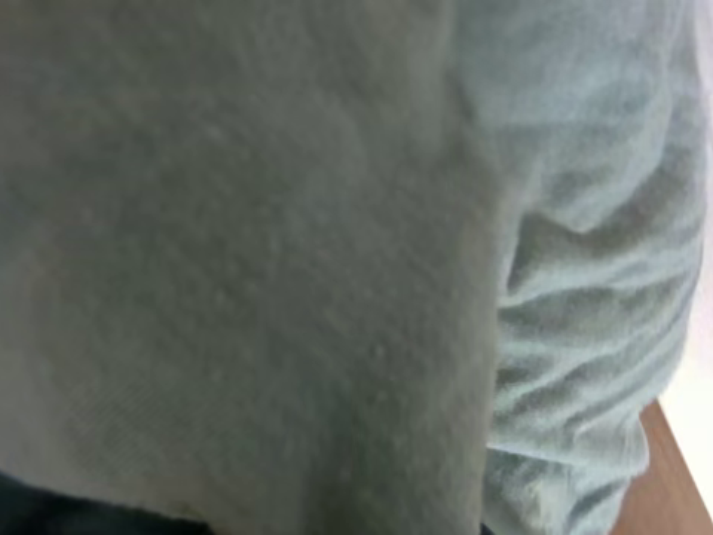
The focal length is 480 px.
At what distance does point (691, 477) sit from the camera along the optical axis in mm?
392

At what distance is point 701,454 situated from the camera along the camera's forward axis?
0.356 meters

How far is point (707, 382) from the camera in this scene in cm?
28.9

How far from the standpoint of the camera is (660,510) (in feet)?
1.221

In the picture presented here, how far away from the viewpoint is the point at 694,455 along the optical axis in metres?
0.366

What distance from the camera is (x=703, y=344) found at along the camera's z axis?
0.266 m
